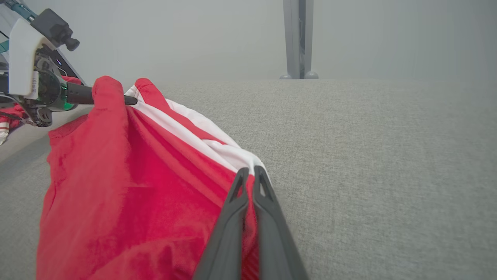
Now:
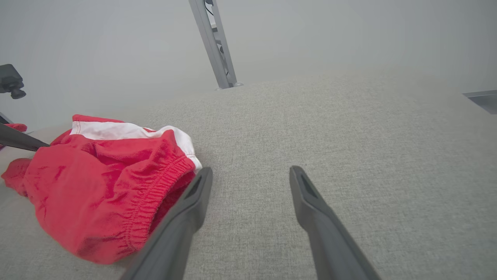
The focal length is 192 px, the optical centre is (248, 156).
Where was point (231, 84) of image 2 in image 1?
[303, 71]
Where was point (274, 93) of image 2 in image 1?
[395, 103]
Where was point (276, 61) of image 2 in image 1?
[370, 50]
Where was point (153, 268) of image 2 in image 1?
on the gripper
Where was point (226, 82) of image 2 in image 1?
[297, 65]
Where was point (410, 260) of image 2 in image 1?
out of view
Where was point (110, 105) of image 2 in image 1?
[167, 73]
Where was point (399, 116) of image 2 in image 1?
out of view
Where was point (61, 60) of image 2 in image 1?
[127, 15]
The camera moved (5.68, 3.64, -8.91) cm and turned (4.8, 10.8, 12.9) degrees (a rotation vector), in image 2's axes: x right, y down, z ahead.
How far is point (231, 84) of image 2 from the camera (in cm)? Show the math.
Same point in image 1: (303, 71)
Lens distortion: small
Without the rotation = (303, 71) rotated by (-4.8, -10.8, -12.9) degrees = (247, 86)
Parallax in x = 247 − 231 = 16 px
Pixels from centre = 247 − 248 = -1 px
Depth = (focal length × move right − pixels from centre × move ahead) / parallax = (192 × 5.68 − (-1) × (-8.91)) / 16 = (1090.56 − 8.91) / 16 = 1081.65 / 16 = 67.6 cm
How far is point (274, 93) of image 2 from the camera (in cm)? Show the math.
Same point in image 1: (395, 103)
Lens distortion: small
Without the rotation = (395, 103) rotated by (-4.8, -10.8, -12.9) degrees = (331, 101)
Parallax in x = 331 − 274 = 57 px
Pixels from centre = 331 − 248 = 83 px
Depth = (focal length × move right − pixels from centre × move ahead) / parallax = (192 × 5.68 − 83 × (-8.91)) / 57 = (1090.56 − (-739.53)) / 57 = 1830.09 / 57 = 32.1 cm
